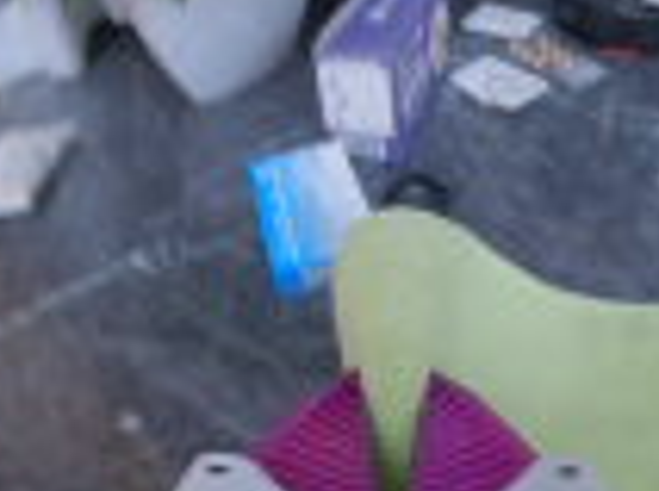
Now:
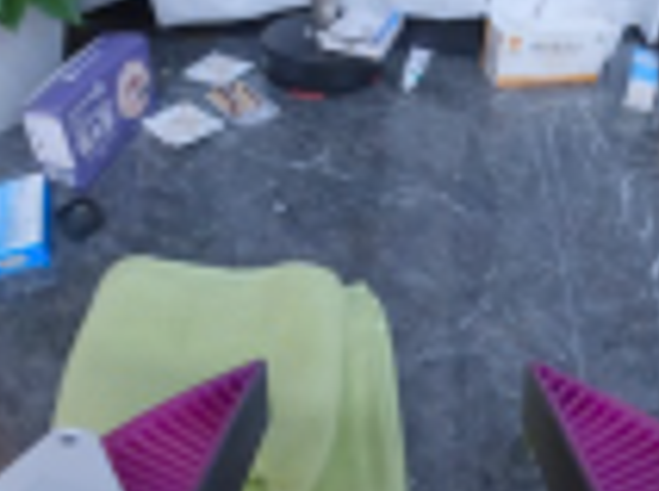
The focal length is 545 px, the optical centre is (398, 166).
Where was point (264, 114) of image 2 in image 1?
[589, 74]
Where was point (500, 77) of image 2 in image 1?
out of view
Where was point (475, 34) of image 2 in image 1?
out of view
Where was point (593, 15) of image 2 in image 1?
out of view
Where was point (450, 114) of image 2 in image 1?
out of view
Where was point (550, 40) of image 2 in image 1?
out of view
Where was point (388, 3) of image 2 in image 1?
out of view
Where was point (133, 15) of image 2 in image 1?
out of view
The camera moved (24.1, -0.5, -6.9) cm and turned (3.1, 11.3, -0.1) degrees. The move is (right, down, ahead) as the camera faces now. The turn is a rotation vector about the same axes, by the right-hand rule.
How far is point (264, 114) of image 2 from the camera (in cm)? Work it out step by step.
Same point in image 1: (589, 74)
Lens distortion: too large to triangulate
Estimated depth ≈ 61.7 cm
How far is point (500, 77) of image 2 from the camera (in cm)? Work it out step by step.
Same point in image 1: out of view, so can't triangulate
Estimated depth ≈ 70.0 cm
